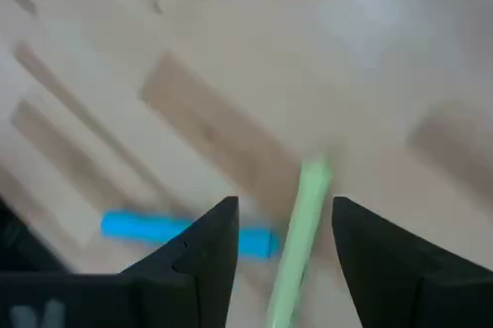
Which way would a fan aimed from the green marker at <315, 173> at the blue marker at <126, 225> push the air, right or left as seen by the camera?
left
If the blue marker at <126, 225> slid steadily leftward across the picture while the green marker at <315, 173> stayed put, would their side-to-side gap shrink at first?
no
